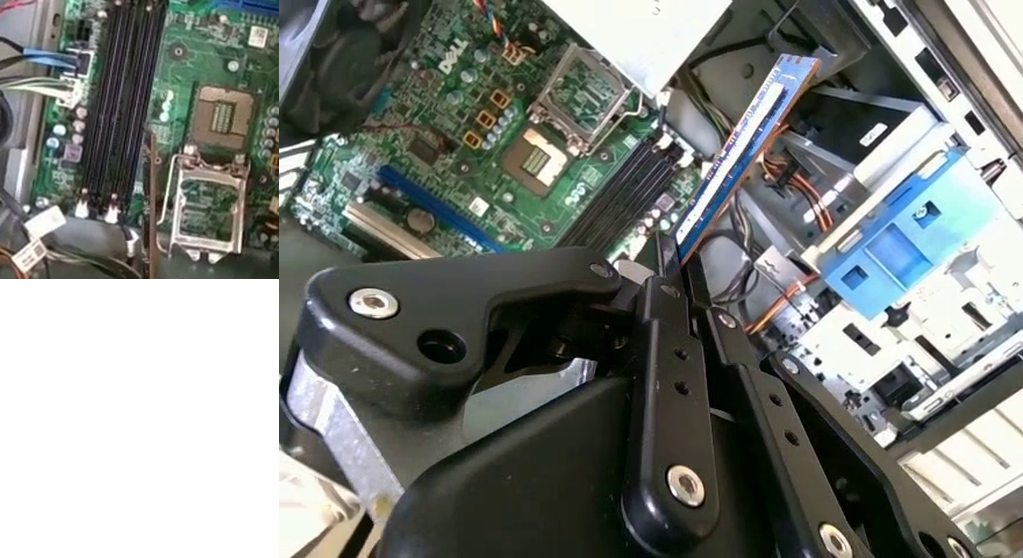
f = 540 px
From the look of it, the processor socket at 211,109 is 368 millimeters from the camera.
From where the picture was taken, the surface at 196,60 is about 368 millimeters away.
The range from the camera to the motherboard at 272,63 is 372 millimeters.
The surface at 80,180 appears at a camera distance of 368 millimeters.
In the real scene, the motherboard at 272,63 and the processor socket at 211,109 are separated by 52 millimeters, point to point.
The camera sees the surface at 145,105 at a depth of 361 millimeters.
The surface at 87,74 is at a depth of 357 millimeters.
